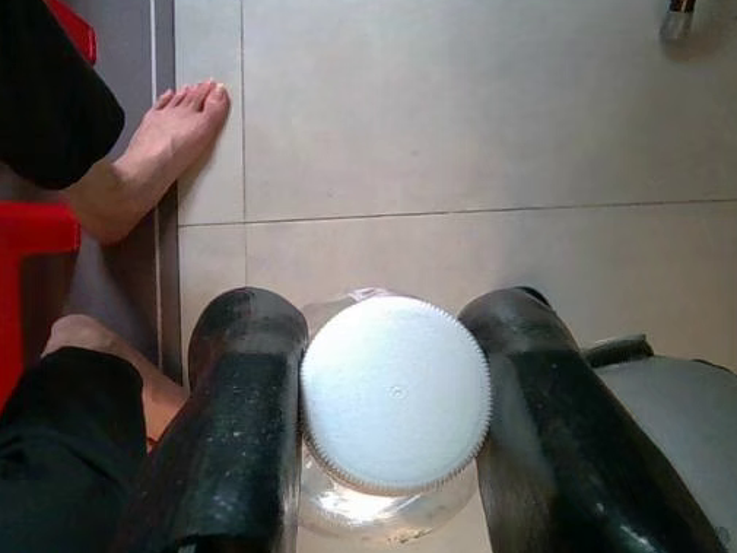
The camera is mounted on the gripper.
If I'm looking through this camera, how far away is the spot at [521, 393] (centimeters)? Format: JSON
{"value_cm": 7.3}

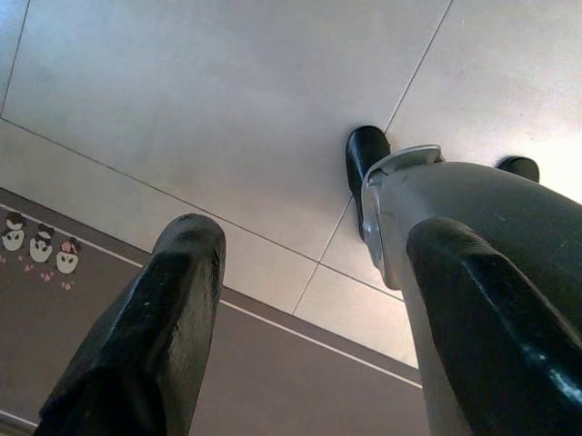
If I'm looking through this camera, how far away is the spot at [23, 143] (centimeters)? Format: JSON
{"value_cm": 60.7}

